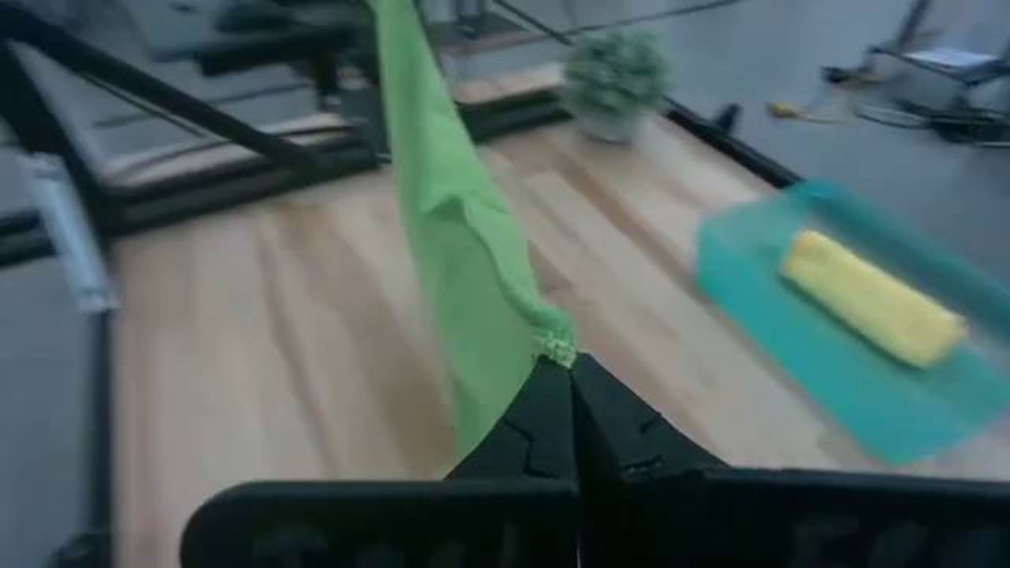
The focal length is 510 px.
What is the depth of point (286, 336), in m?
0.464
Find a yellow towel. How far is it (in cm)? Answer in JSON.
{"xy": [912, 328], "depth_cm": 43.7}
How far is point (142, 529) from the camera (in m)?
0.344
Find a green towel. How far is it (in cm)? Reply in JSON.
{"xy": [444, 212], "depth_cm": 16.9}
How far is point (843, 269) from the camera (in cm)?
47.7
